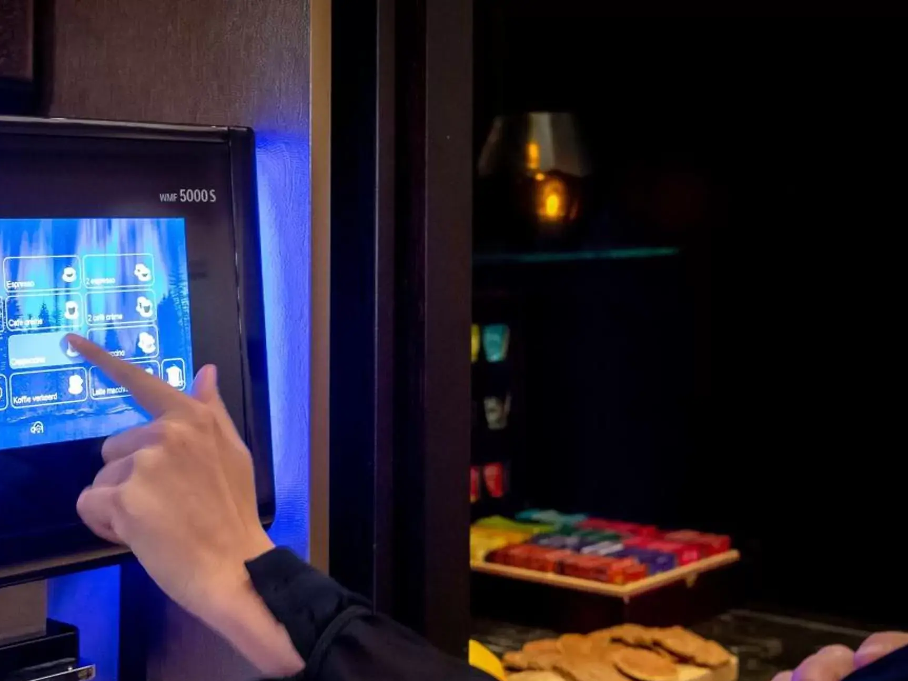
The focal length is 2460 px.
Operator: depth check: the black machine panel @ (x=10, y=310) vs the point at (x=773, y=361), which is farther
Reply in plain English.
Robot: I'd go with the point at (x=773, y=361).
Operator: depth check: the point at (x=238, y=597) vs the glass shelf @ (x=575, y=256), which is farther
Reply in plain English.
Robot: I'd go with the glass shelf @ (x=575, y=256).
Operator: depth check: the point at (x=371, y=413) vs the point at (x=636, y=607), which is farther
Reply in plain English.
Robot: I'd go with the point at (x=636, y=607).
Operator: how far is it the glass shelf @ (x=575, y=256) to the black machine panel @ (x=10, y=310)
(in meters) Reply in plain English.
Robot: Roughly 1.21 m in a straight line.
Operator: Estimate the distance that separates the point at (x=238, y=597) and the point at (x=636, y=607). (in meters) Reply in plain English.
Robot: Close to 1.11 m.
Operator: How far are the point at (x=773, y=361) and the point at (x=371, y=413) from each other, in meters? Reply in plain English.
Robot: I get 1.02 m.
